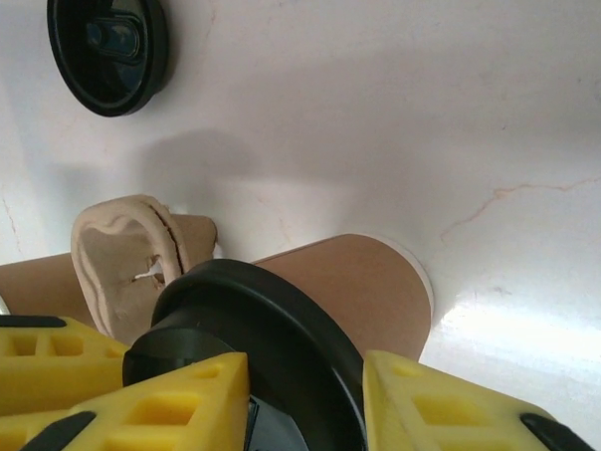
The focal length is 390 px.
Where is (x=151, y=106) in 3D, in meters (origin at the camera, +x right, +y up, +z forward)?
(-0.094, 0.076, 0.248)

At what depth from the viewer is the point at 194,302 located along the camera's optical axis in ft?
0.386

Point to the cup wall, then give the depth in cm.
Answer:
(373, 281), 14.4 cm

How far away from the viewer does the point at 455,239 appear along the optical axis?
0.161m

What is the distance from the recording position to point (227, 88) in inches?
8.23

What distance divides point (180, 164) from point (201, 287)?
0.148 m

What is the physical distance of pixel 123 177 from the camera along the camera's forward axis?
28.6 cm

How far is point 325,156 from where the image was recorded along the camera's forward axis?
186mm

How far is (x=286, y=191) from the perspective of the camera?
205 mm

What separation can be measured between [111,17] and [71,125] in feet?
0.371

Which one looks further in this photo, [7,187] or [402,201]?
[7,187]

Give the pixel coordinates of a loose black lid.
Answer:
[106, 47]

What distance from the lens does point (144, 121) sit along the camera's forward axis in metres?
0.256

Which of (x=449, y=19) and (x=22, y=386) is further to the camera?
(x=449, y=19)

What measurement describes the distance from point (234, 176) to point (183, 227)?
1.60 inches

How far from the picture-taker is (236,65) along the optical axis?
0.662 feet

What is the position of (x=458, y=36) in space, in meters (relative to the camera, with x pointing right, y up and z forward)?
(0.057, 0.068, 0.141)

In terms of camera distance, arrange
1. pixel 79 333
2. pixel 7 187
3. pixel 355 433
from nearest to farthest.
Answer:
1. pixel 355 433
2. pixel 79 333
3. pixel 7 187
